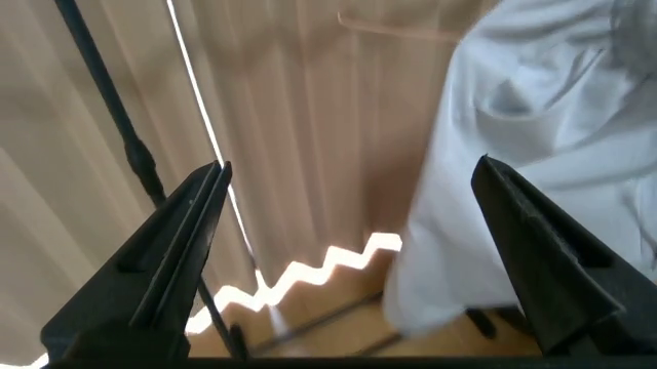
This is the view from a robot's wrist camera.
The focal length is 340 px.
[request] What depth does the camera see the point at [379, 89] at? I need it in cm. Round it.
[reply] 78
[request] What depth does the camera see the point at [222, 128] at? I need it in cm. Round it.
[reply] 68
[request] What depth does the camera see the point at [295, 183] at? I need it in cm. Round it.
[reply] 86
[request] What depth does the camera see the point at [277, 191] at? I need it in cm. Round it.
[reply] 85
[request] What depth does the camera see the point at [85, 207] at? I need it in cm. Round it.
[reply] 69
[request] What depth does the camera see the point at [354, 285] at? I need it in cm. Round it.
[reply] 111
